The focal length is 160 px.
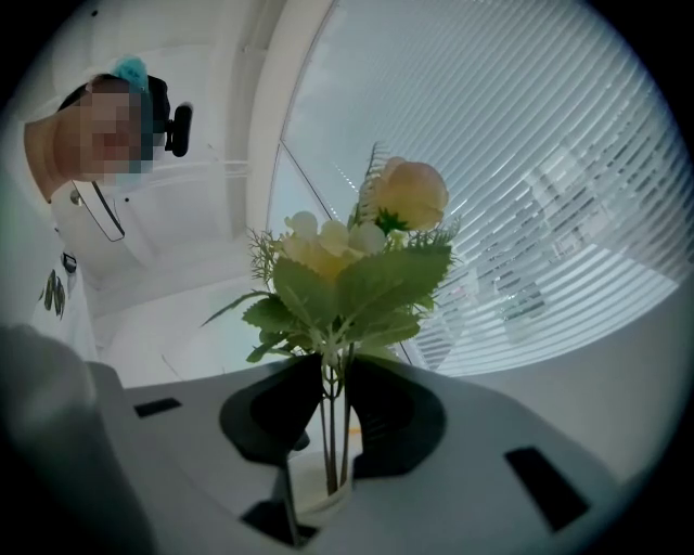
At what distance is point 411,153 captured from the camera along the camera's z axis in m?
0.342

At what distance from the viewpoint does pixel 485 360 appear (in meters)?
0.319

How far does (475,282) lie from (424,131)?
377 mm

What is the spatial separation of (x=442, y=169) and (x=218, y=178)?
90.57 inches

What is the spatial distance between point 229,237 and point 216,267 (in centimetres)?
51.9

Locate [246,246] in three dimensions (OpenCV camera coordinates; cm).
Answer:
(-164.6, -46.3, 247.5)

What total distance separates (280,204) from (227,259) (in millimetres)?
1913

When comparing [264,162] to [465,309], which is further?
[264,162]

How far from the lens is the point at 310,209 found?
0.785 meters

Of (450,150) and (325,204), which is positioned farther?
(325,204)

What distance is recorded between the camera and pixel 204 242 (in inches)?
80.79

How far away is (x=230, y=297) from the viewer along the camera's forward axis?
2.105 m

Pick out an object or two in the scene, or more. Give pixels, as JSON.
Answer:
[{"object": "thin stems", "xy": [332, 435]}]

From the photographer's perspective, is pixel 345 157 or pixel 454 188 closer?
pixel 454 188

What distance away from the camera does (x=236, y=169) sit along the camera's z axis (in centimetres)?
156.6

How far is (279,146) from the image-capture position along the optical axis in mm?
886

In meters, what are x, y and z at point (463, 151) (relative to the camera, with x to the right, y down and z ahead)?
(0.250, -0.261, 0.252)

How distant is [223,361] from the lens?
1.692 metres
